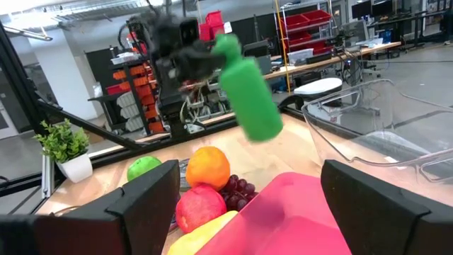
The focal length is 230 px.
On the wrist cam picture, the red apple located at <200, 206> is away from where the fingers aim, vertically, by 5.8 in down.
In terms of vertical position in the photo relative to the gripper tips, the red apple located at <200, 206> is further down.
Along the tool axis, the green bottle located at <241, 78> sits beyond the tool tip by 11.1 in.
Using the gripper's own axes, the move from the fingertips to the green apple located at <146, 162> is 6.9 in to the left, 6.7 in down and 12.5 in forward.
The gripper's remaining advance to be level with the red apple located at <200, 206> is 6.0 in.
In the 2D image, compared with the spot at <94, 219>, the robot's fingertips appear higher.
